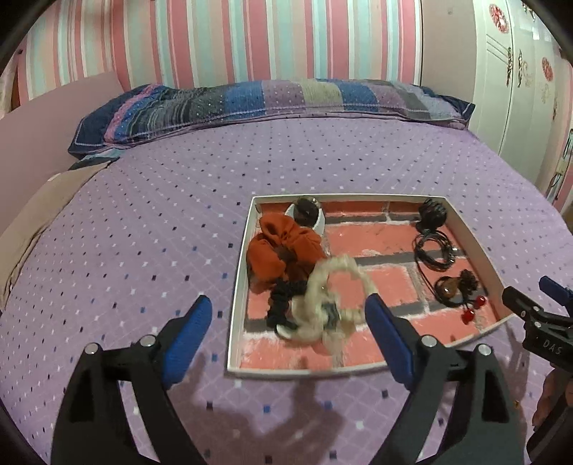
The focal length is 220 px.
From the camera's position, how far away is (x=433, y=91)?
1.030 m

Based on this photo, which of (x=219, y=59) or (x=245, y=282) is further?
(x=219, y=59)

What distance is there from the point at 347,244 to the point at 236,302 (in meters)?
0.163

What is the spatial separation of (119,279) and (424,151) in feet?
2.603

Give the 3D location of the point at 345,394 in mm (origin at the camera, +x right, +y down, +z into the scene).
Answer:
(52, 141, 153)

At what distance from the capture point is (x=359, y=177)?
41.7 cm

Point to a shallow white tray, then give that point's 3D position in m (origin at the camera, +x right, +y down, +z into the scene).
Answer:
[239,286], at (-0.048, 0.052, 0.213)

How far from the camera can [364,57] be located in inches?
42.37

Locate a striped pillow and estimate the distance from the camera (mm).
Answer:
(271,100), 774 mm

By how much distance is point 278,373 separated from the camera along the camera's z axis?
14.6 centimetres

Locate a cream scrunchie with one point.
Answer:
[326,311]

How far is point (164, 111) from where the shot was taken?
2.570 feet

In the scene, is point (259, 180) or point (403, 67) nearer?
point (259, 180)

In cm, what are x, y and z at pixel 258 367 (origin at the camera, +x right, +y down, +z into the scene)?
(-2.6, 12.3, 17.8)

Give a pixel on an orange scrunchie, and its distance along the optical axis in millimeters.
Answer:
(279, 250), 232 millimeters

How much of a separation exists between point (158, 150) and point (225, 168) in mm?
405

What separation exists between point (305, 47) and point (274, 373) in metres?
1.612

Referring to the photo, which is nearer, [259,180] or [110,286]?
[110,286]

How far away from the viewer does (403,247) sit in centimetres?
27.9

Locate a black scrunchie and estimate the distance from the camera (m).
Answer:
(284, 300), 0.213 m

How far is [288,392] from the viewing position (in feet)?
0.520

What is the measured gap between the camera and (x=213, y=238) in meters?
0.309
